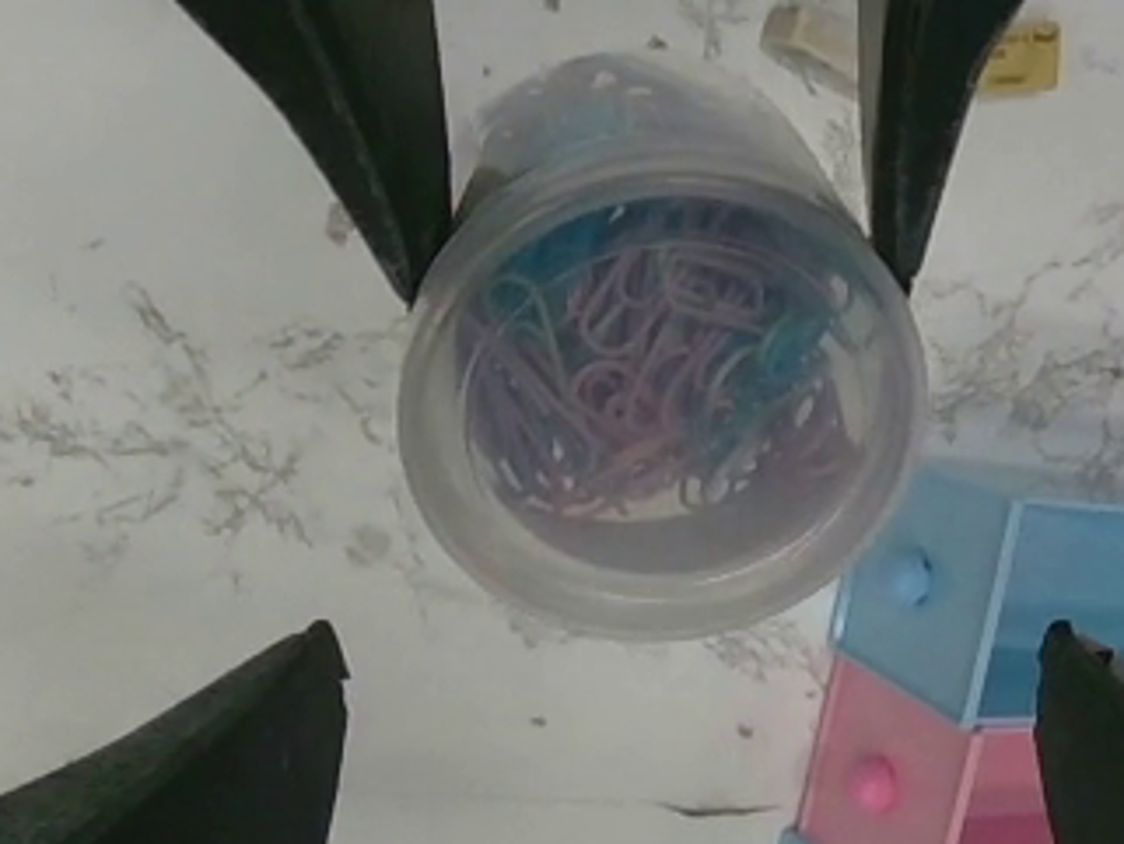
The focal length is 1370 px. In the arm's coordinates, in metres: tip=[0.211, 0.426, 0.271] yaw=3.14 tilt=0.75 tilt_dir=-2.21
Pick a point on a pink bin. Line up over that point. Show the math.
Pink bin: pixel (922, 807)
Spot straight below the gripper: (608, 613)
Error right in the picture ~ 0.188 m
Error up in the picture ~ -0.165 m
Picture right, in the arm's axes = (cos(yaw), sin(yaw)) = (cos(3.14), sin(3.14)) = (-1.000, 0.002)
Picture up, in the arm's axes = (-sin(yaw), cos(yaw)) = (-0.002, -1.000)
Move = error right * picture right + error up * picture up = 0.188 * (-1.000, 0.002) + (-0.165) * (-0.002, -1.000) = (-0.188, 0.165) m
Target = tip + move = (0.211, 0.426) + (-0.188, 0.165) = (0.023, 0.591) m
Distance to move = sqrt((-0.188)**2 + 0.165**2) = 0.250 m
Already lined up (within 0.02 m)? 0.250 >= 0.02, so no
